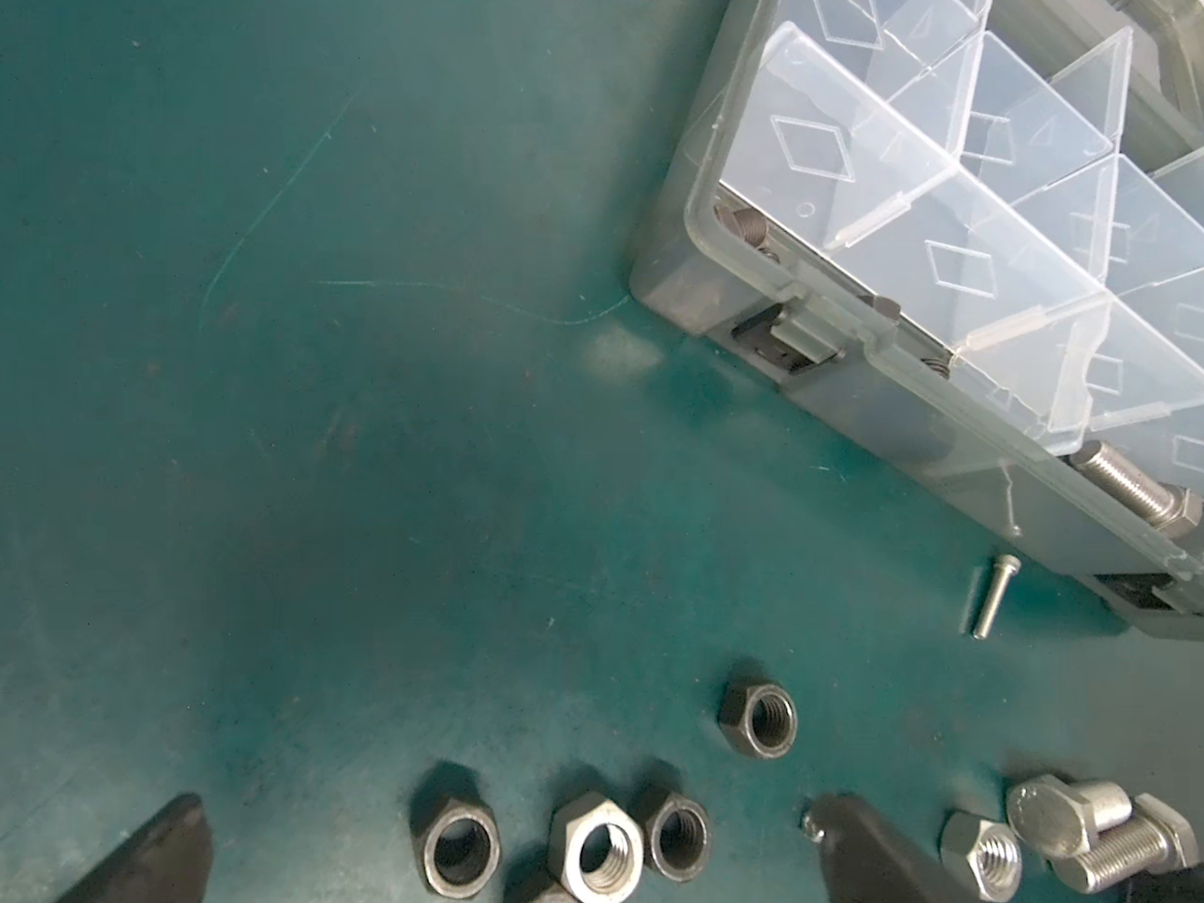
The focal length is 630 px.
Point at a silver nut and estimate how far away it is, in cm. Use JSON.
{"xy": [592, 825], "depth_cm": 16.9}
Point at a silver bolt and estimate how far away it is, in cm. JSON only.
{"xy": [1007, 566], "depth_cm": 25.5}
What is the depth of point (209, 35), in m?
0.180
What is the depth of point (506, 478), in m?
0.190
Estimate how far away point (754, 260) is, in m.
0.175
